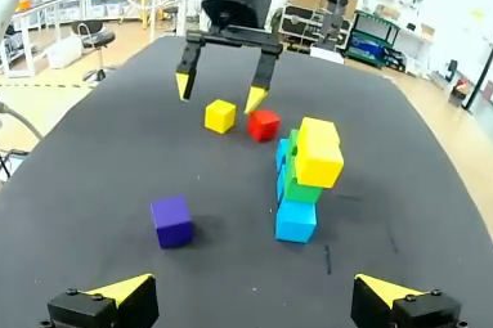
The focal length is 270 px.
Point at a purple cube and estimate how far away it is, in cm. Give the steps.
Location: (173, 219)
Endpoints: (154, 227), (191, 218)
Apparent size = √((191 - 154)² + (227 - 218)²) = 38 px
Actual size ≈ 3.1 cm
Distance = focal length × actual size / apparent size = 270 × 3.1 / 38 = 22.0 cm
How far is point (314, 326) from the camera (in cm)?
19.4
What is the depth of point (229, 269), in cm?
22.0
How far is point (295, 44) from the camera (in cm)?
332.5
